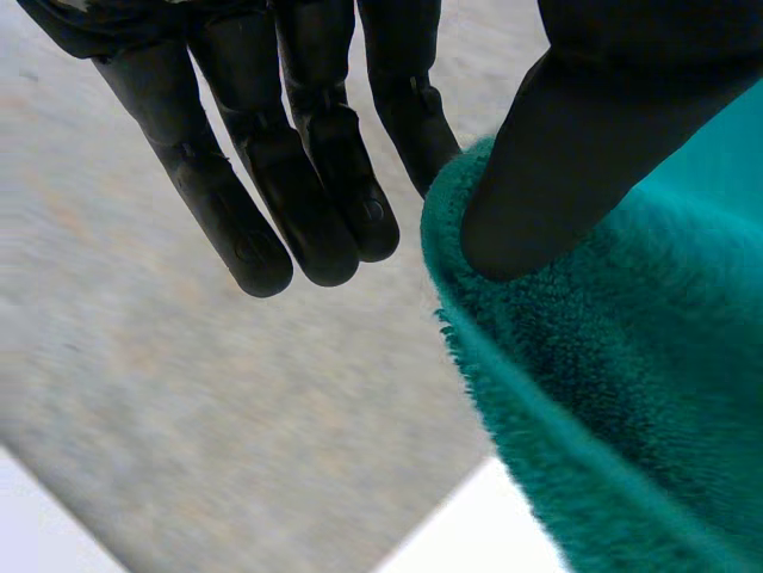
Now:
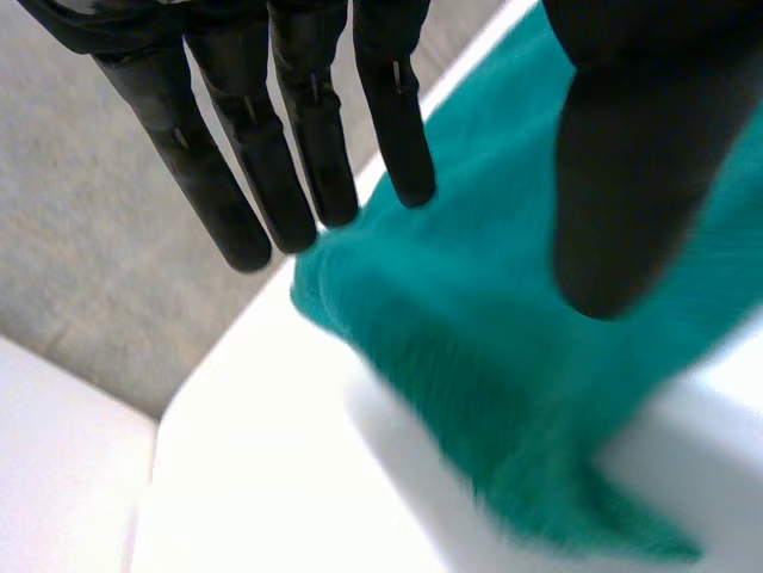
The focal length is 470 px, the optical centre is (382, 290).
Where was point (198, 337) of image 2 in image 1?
out of view
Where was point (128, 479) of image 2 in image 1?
out of view
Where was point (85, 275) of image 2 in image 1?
[234, 551]
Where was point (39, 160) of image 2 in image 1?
[225, 455]
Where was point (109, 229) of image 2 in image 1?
[261, 513]
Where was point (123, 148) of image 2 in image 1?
[287, 448]
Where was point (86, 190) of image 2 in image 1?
[252, 480]
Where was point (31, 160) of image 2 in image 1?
[219, 455]
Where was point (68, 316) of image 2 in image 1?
out of view
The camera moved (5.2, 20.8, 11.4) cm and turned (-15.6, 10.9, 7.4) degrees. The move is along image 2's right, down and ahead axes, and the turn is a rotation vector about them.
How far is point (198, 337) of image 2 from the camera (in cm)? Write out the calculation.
Match in image 1: out of view, so can't triangulate
Depth by eye: about 55.5 cm
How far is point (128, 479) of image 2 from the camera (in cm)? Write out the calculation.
Match in image 1: out of view, so can't triangulate
Depth by eye: about 43.2 cm
